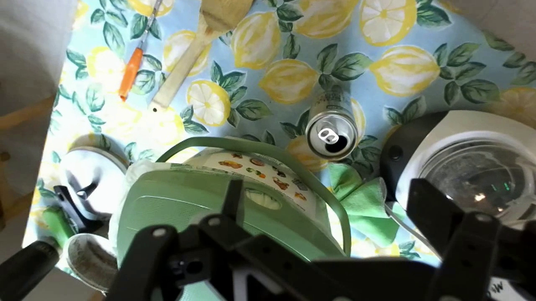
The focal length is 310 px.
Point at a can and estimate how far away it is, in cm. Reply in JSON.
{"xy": [332, 128], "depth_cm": 31.9}
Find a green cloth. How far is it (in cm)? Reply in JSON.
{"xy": [362, 197], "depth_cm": 46.4}
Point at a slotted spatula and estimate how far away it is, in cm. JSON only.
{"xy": [222, 13], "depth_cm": 43.0}
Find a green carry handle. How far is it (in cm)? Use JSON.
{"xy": [240, 145], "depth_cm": 42.7}
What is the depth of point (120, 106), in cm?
53.5
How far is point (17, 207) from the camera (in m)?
1.449
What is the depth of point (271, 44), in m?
0.438
